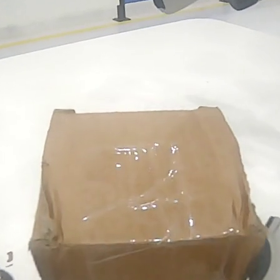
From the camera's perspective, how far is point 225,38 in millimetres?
554

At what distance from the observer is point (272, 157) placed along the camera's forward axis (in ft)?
0.863

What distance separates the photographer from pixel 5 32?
2.997 meters

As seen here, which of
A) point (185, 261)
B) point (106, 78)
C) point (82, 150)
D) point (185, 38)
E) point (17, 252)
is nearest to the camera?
point (185, 261)

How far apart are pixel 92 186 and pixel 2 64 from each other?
0.446 meters

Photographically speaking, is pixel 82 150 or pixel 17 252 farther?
pixel 17 252

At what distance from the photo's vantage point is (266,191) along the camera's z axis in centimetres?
22.5

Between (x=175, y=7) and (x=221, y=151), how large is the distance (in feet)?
0.390

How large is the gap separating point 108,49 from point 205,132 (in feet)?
1.407

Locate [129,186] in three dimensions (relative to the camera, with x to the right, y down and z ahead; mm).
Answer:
(-4, 16, 105)

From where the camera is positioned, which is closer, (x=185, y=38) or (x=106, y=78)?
(x=106, y=78)

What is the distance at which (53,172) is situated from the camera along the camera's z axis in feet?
0.360

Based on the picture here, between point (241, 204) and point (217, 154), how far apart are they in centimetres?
2.5

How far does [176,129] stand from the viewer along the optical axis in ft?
0.437

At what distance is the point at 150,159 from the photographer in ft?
0.384

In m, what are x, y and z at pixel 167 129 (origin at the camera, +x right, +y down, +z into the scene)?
(0.012, -0.004, 0.133)

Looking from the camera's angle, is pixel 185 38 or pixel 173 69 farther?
pixel 185 38

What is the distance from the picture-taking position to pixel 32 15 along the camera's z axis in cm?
305.8

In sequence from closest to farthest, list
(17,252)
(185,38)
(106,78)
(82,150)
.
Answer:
(82,150) < (17,252) < (106,78) < (185,38)

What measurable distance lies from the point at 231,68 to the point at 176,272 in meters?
0.388

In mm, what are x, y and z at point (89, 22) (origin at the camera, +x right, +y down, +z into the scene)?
(-511, -1161, 3348)

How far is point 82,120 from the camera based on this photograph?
5.41 inches
